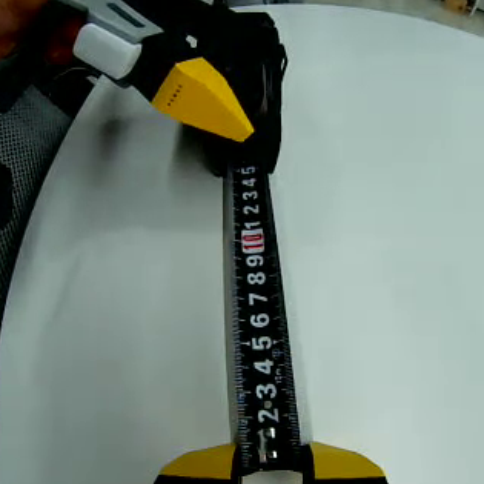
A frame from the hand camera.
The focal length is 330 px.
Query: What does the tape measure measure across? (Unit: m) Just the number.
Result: 0.021
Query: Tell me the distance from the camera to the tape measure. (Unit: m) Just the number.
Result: 0.108
